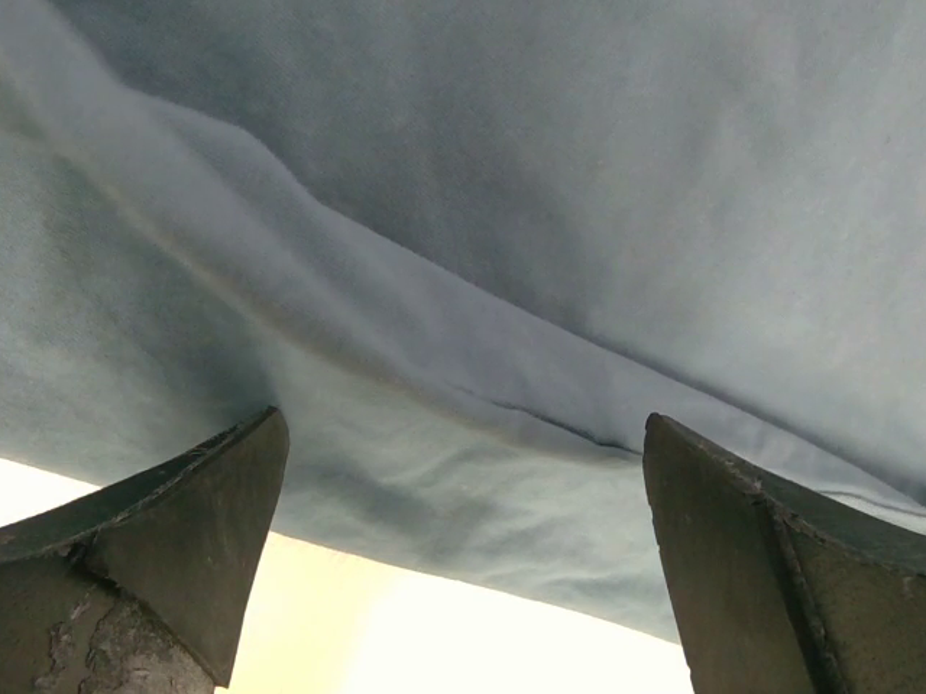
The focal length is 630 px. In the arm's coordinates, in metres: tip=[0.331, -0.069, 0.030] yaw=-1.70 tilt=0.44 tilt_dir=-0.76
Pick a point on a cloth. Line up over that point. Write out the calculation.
Cloth: at (475, 227)
Spot straight below the gripper: (445, 389)
Offset right in the picture ≈ 0.008 m
Offset up in the picture ≈ 0.041 m
Picture right, in the arm's axes = (cos(yaw), sin(yaw)) = (cos(-1.70), sin(-1.70)) = (-0.129, -0.992)
Picture up, in the arm's axes = (-sin(yaw), cos(yaw)) = (0.992, -0.129)
Move = offset right · picture right + offset up · picture up = 0.008 · (-0.129, -0.992) + 0.041 · (0.992, -0.129) = (0.040, -0.013) m
Goal = tip + move = (0.331, -0.069) + (0.040, -0.013) = (0.371, -0.082) m
Distance to move = √(0.040² + (-0.013)²) = 0.042 m
Lined up to begin with (within 0.02 m)? 0.042 ≥ 0.02, so no
